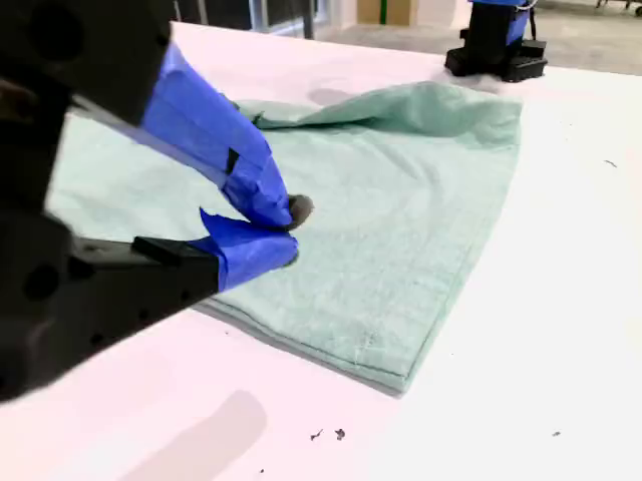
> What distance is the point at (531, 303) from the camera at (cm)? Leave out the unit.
17.1
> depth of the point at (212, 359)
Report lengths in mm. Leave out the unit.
142
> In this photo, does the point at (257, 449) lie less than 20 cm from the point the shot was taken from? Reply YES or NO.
YES
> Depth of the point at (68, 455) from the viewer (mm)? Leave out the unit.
117
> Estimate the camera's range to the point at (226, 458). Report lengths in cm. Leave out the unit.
11.8
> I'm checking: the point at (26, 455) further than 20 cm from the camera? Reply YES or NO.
NO
